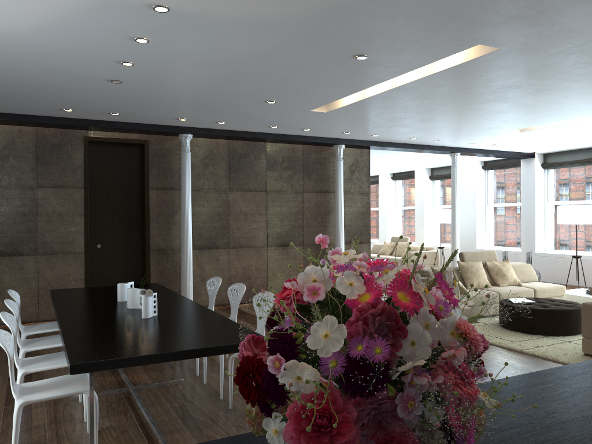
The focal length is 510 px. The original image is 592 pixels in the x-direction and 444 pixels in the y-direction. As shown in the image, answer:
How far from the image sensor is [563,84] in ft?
18.8

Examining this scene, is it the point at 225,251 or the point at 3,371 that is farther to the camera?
the point at 225,251

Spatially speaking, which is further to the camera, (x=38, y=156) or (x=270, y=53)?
(x=38, y=156)

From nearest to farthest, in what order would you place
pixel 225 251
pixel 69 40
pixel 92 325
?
pixel 92 325, pixel 69 40, pixel 225 251

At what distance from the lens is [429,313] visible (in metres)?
1.04

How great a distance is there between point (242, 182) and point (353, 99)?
3147mm

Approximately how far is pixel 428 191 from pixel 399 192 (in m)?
1.64

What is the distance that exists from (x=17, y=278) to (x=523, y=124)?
8.12 meters

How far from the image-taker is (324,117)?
7545mm

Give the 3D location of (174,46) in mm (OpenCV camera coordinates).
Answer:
(-1037, -1502, 4390)

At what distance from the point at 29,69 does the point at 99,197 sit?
136 inches

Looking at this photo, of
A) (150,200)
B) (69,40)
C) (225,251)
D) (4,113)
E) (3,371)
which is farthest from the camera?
(225,251)

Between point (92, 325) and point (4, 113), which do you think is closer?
point (92, 325)

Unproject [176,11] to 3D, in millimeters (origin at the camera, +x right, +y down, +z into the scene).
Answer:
(-853, -1498, 3644)

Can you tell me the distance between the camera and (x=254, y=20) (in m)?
3.82

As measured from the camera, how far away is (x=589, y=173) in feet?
36.8

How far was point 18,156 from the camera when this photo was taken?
7.49 metres

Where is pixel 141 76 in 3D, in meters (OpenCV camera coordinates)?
(-1.59, -1.50, 5.28)

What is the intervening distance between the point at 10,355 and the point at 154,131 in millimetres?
5476

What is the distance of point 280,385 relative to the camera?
93 centimetres

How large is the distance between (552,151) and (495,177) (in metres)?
1.99

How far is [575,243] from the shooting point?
37.6 feet

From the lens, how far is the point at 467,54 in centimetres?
487
